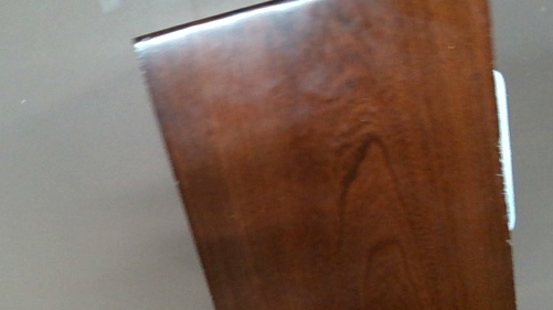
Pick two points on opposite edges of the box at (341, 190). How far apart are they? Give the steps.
True size ≈ 25.2 cm
Endpoints: (192, 230), (498, 148)
Size in the image = √((498 − 192)² + (230 − 148)²) = 317 px
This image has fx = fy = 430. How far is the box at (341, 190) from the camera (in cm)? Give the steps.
Depth = focal length × true size ÷ size in the image = 430 × 25.2 ÷ 317 = 34.2 cm
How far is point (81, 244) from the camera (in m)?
0.577
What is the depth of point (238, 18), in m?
0.308
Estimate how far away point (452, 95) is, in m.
0.323
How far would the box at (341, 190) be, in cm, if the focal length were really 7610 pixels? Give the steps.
Depth = focal length × true size ÷ size in the image = 7610 × 25.2 ÷ 317 = 605.0 cm
